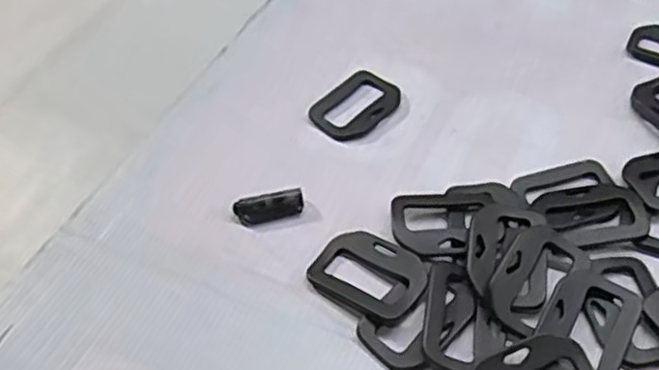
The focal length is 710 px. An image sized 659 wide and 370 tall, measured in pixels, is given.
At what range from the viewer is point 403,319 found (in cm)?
36.2

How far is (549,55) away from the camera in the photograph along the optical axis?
0.492 meters

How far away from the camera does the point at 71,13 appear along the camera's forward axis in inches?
21.63

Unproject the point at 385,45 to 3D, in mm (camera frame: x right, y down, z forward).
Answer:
(40, -99, 505)

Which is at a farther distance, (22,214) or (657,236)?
(22,214)

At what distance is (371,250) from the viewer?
15.21 inches

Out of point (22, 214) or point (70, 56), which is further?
point (70, 56)

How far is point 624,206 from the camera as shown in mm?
394

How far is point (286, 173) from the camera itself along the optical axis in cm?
43.1

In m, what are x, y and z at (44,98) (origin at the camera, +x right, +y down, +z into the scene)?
(-0.192, -0.059, 0.493)

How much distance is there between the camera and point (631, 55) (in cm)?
48.7

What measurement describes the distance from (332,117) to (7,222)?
0.203 metres

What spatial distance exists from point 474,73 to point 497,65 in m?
0.019

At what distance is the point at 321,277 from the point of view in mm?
381

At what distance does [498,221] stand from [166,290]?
182 mm

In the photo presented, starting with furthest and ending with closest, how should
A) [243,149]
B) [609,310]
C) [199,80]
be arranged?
[199,80] → [243,149] → [609,310]

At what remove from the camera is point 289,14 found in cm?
54.1

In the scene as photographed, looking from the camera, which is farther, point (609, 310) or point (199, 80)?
point (199, 80)

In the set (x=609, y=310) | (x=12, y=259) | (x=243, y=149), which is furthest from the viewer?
(x=243, y=149)

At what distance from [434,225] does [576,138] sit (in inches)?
4.73

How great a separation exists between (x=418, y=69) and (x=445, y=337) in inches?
8.16

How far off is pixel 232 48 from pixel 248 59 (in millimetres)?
21

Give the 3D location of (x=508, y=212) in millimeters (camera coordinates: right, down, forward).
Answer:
(99, 15, 388)
